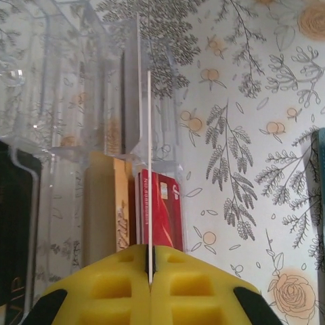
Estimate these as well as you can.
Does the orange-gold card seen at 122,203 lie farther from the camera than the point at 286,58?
No.
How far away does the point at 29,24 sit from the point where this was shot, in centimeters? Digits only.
25.8
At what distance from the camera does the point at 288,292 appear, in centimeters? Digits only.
18.3
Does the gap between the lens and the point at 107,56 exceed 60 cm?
No.
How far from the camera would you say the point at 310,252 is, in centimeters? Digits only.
18.8
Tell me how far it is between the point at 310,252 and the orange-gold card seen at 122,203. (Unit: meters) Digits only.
0.137
